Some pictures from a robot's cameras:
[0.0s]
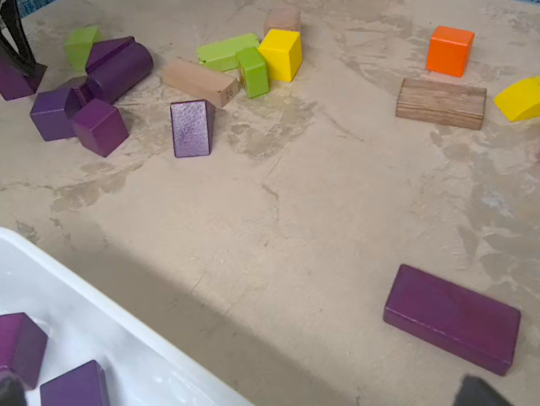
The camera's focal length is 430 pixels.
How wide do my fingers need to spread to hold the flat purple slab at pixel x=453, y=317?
The flat purple slab at pixel x=453, y=317: about 32 mm.
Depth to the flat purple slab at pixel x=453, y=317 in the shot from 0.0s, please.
It's 218 mm away.
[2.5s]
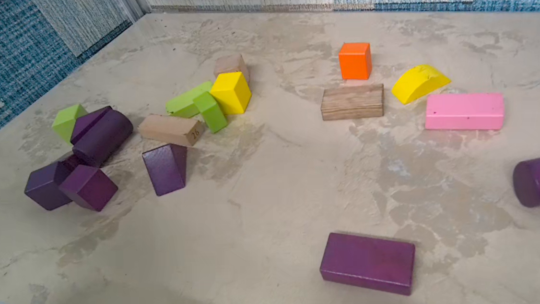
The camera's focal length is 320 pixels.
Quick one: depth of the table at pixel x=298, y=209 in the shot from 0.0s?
It's 295 mm away.
